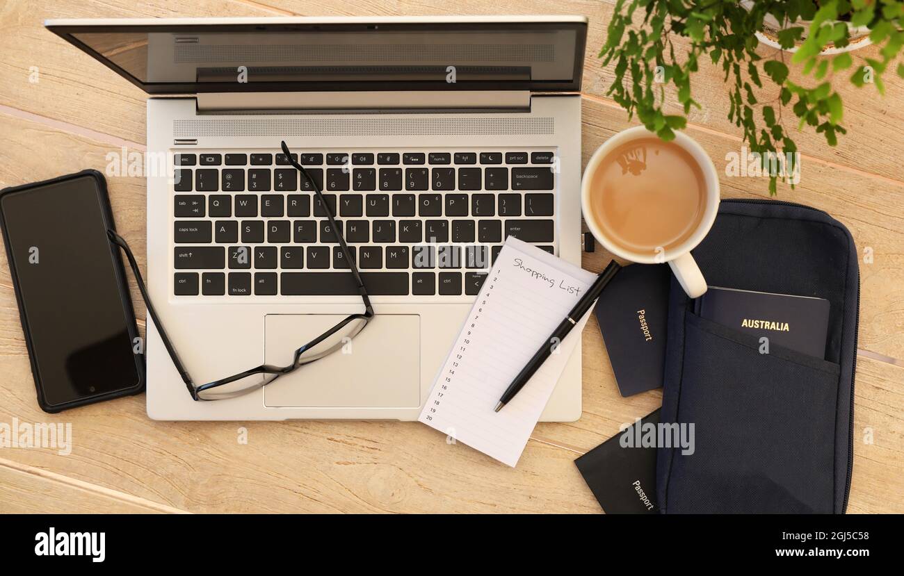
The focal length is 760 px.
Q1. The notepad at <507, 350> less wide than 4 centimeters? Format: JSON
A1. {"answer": false}

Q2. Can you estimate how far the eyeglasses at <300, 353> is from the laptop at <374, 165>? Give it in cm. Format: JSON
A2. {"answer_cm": 14.7}

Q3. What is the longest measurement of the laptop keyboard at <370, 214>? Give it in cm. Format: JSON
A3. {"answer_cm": 28.0}

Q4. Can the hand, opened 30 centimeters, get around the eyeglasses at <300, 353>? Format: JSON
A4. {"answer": true}

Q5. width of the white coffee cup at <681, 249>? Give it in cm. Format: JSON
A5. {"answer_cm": 8.9}

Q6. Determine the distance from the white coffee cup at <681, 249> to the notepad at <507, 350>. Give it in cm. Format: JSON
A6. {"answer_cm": 14.4}

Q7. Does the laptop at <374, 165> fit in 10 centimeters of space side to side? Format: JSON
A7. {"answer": false}

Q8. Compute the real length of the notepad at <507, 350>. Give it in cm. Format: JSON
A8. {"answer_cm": 15.1}

